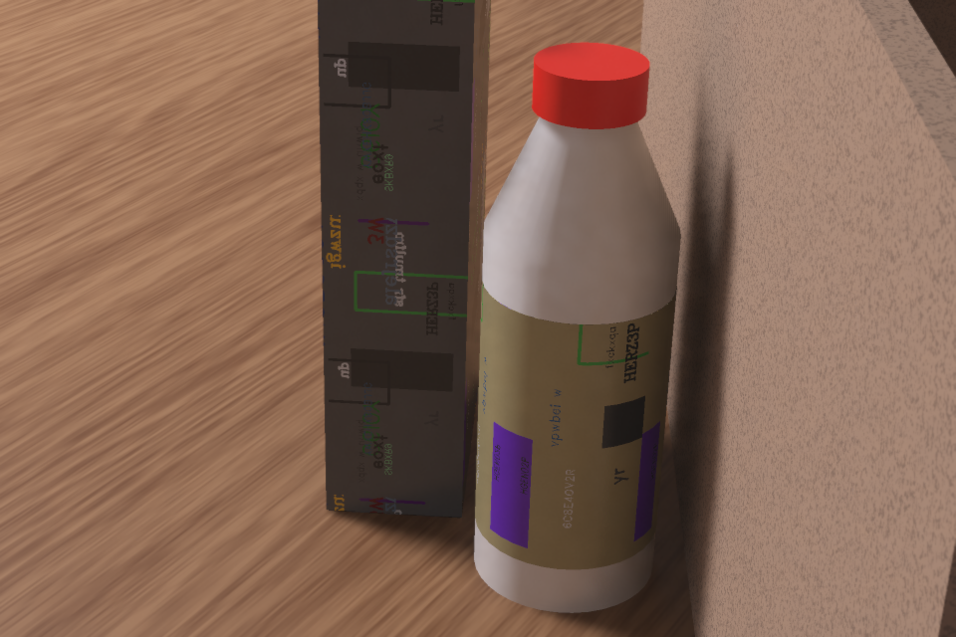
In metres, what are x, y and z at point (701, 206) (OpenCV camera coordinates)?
(0.066, -0.033, 0.520)

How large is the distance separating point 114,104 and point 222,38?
0.363 ft

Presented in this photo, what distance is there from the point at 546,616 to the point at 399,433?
0.238 ft

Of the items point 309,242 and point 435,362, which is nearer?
point 435,362

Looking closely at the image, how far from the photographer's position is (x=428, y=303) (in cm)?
51.0

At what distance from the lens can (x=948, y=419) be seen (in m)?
0.220

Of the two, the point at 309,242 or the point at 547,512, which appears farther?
the point at 309,242

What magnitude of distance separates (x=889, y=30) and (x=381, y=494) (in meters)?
0.299

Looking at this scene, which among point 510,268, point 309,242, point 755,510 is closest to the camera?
point 755,510

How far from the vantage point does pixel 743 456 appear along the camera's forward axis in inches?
16.06

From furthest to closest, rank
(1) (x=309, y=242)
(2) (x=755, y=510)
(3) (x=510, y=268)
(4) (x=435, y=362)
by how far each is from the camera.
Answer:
1. (1) (x=309, y=242)
2. (4) (x=435, y=362)
3. (3) (x=510, y=268)
4. (2) (x=755, y=510)

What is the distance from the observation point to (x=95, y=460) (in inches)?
22.37

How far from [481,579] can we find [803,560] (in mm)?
205

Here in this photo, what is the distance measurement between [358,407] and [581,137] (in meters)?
0.123

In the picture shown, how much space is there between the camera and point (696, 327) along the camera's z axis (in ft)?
1.710

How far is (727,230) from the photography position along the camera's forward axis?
45.5 cm

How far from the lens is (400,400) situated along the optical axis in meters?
0.525

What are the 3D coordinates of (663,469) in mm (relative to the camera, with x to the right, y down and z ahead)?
(60, 49, 572)

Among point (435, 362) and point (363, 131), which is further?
point (435, 362)

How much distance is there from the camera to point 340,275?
0.507 meters

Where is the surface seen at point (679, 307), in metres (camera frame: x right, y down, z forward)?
(0.066, -0.004, 0.576)

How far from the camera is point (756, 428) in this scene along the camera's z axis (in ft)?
1.275

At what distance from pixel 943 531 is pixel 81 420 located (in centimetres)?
41.7
